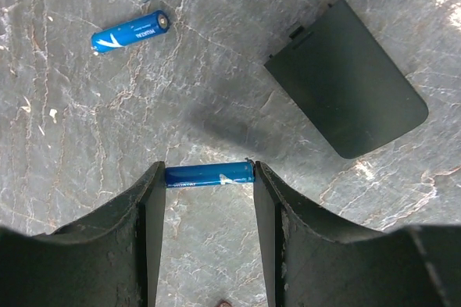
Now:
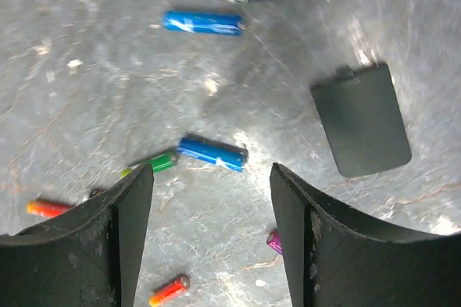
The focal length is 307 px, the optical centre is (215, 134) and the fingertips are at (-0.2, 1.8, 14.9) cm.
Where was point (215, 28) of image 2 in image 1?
[140, 33]
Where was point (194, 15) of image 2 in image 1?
[117, 27]
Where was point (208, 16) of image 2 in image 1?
[128, 23]
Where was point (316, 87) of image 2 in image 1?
[268, 59]
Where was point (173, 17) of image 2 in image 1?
[100, 38]
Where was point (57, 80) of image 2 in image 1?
[47, 131]
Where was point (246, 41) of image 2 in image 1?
[179, 35]
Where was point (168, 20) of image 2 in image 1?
[98, 43]
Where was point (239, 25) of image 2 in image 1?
[160, 20]
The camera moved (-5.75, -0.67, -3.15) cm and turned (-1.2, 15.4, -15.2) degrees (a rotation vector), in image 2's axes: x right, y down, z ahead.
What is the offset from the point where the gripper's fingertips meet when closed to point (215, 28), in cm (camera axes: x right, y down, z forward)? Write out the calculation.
In image 1: (140, 33)
Lens distortion: small
Corrected for the turn = (140, 33) rotated by (1.2, -15.4, 15.2) degrees = (79, -14)
Disparity in x = 79 - 215 = -136 px
Pixels from centre = 79 - 215 = -136 px
Depth = (focal length × move right - pixels from centre × move ahead) / disparity = (307 × (-5.75) - (-136) × (-3.15)) / (-136) = (-1765.25 - 428.4) / (-136) = -2193.65 / (-136) = 16.1 cm
Right of the camera = (x - centre x) × depth / focal length = (215 - 215) × 16.1 / 307 = 0.0 cm
Down from the camera = (y - centre y) × depth / focal length = (28 - 134) × 16.1 / 307 = -5.6 cm
From the fingertips = (right, down, depth) - fingertips = (0.0, -5.6, 16.1) - (-0.2, 1.8, 14.9) = (0.2, -7.4, 1.2) cm
Would the fingertips close on that exact spot? no
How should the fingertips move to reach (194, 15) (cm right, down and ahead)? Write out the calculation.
In image 1: (117, 27)
Lens distortion: small
Corrected for the turn = (117, 27) rotated by (1.2, -15.4, 15.2) degrees = (54, -30)
Disparity in x = 54 - 194 = -140 px
Pixels from centre = 54 - 215 = -161 px
Depth = (focal length × move right - pixels from centre × move ahead) / disparity = (307 × (-5.75) - (-161) × (-3.15)) / (-140) = (-1765.25 - 507.15) / (-140) = -2272.4 / (-140) = 16.2 cm
Right of the camera = (x - centre x) × depth / focal length = (194 - 215) × 16.2 / 307 = -1.1 cm
Down from the camera = (y - centre y) × depth / focal length = (15 - 134) × 16.2 / 307 = -6.3 cm
From the fingertips = (right, down, depth) - fingertips = (-1.1, -6.3, 16.2) - (-0.2, 1.8, 14.9) = (-0.9, -8.1, 1.3) cm
Would the fingertips close on that exact spot? no
